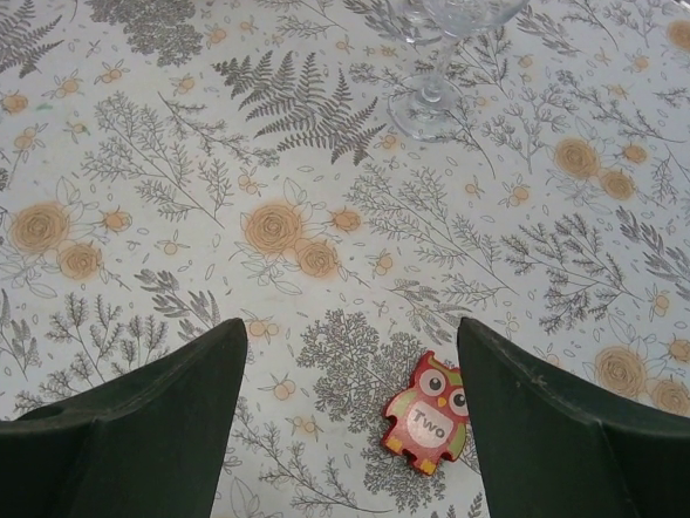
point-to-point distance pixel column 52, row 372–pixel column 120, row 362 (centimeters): 4.4
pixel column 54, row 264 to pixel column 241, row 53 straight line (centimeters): 23.2
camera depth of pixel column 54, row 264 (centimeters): 33.4
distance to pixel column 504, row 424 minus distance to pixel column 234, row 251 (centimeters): -24.3
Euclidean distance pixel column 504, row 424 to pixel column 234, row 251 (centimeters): 27.4
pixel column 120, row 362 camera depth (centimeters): 31.3
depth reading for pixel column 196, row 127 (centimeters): 38.0
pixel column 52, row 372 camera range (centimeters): 30.8
